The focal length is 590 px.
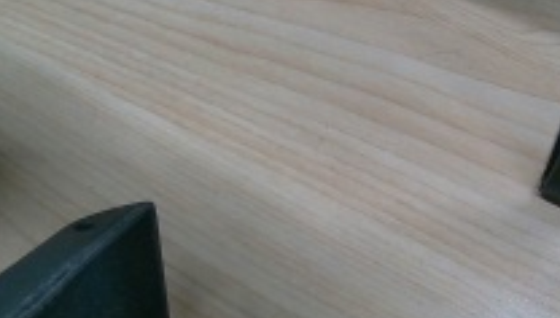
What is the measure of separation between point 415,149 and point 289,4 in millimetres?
70

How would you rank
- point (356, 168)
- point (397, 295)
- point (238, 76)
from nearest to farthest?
point (397, 295)
point (356, 168)
point (238, 76)

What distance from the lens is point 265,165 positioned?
0.147 meters

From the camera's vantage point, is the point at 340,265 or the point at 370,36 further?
the point at 370,36

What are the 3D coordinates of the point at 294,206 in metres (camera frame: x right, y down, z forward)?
(0.004, 0.011, 0.139)

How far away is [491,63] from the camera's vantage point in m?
0.178

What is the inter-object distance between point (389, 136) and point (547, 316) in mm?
62

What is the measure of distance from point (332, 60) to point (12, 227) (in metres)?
0.093

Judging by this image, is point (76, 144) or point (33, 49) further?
point (33, 49)

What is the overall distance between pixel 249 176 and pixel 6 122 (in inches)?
2.31

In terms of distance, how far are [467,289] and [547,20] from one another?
4.70 inches

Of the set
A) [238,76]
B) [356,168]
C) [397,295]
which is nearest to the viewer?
[397,295]

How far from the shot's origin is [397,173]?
0.147 meters

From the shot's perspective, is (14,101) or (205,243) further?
(14,101)

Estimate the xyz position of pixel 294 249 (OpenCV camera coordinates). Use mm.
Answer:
(4, 20, 131)

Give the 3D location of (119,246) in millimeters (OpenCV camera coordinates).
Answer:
(-21, 12, 82)

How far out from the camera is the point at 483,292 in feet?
0.408

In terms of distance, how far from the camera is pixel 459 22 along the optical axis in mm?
191

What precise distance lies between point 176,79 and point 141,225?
8.5 cm

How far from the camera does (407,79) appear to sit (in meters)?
0.171

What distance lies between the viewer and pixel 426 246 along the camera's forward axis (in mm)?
132

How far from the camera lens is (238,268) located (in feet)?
0.420

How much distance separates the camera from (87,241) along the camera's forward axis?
0.262ft
